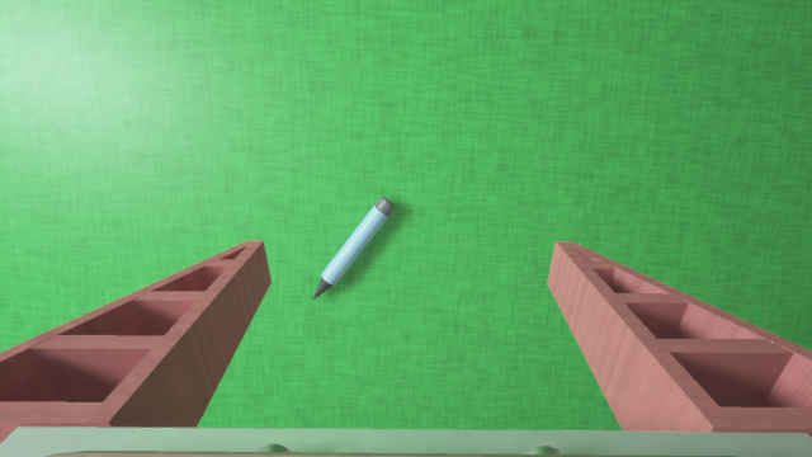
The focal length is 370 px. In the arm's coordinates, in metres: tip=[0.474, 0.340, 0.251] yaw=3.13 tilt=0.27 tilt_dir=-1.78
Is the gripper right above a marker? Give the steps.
Marker: pixel (355, 245)
Going straight down, the gripper lands at: (396, 199)
Error right in the image ≈ -0.029 m
Error up in the image ≈ -0.031 m
Image right, in the arm's axes = (cos(yaw), sin(yaw)) = (cos(3.13), sin(3.13)) = (-1.000, 0.012)
Image up, in the arm's axes = (-sin(yaw), cos(yaw)) = (-0.012, -1.000)
Move = error right × image right + error up × image up = -0.029 × (-1.000, 0.012) + (-0.031) × (-0.012, -1.000) = (0.029, 0.031) m
Target = tip + move = (0.474, 0.340) + (0.029, 0.031) = (0.503, 0.371) m
Length of the move = √(0.029² + 0.031²) = 0.042 m
Lined up (within 0.02 m)? 0.042 ≥ 0.02, so no
